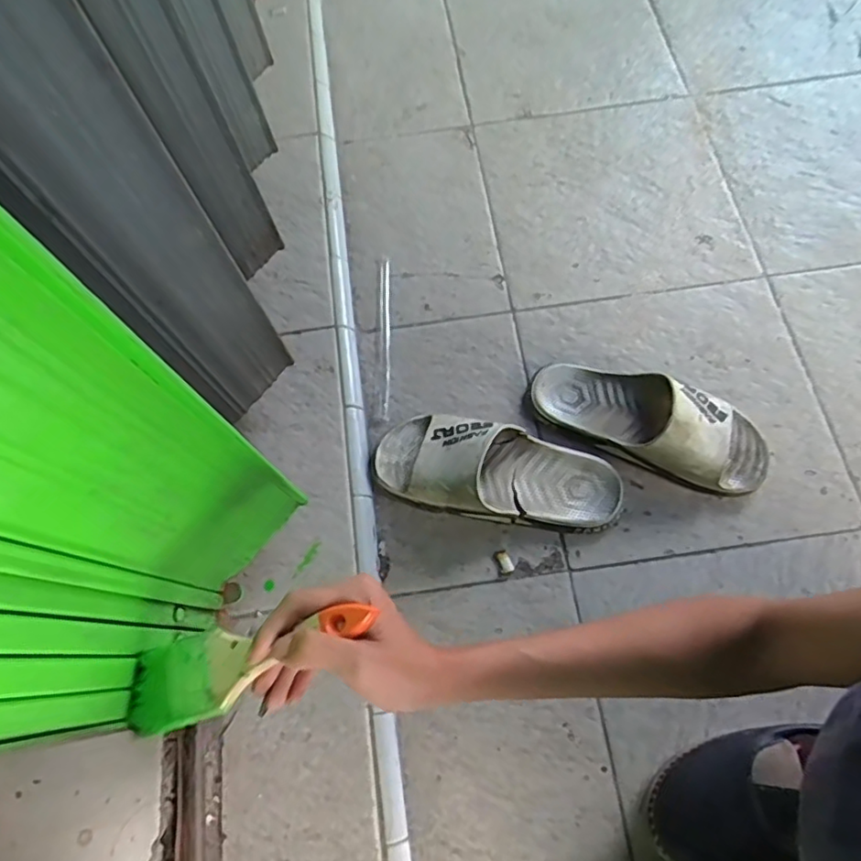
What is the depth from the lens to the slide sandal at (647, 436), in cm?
59.1
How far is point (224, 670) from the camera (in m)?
0.34
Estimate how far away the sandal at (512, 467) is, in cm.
58.3
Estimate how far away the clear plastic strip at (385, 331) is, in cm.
67.7
